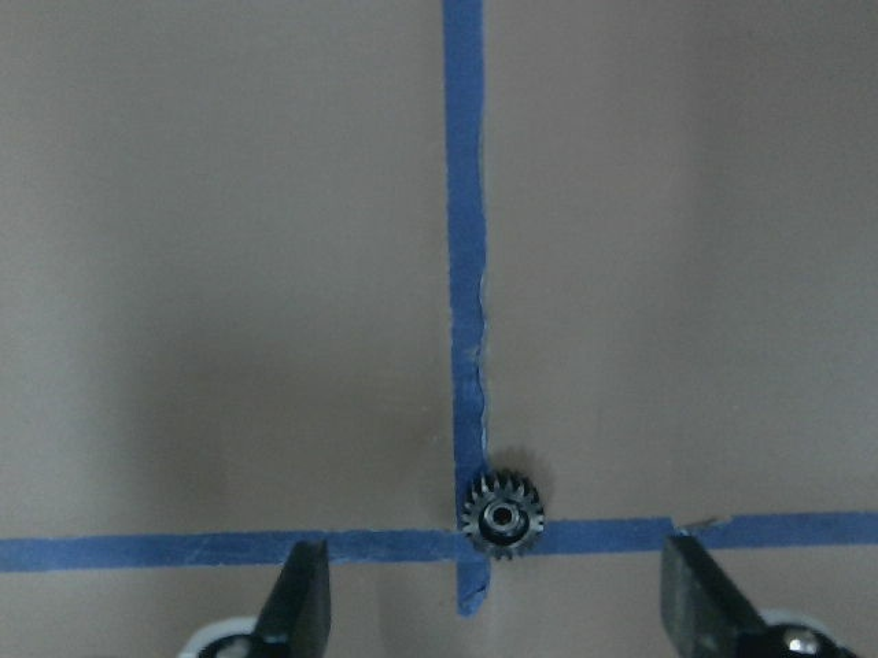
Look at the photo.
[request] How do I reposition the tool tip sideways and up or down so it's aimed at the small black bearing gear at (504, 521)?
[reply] right: 0.4cm, up: 0.5cm
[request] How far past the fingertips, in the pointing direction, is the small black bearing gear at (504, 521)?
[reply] 1.1cm
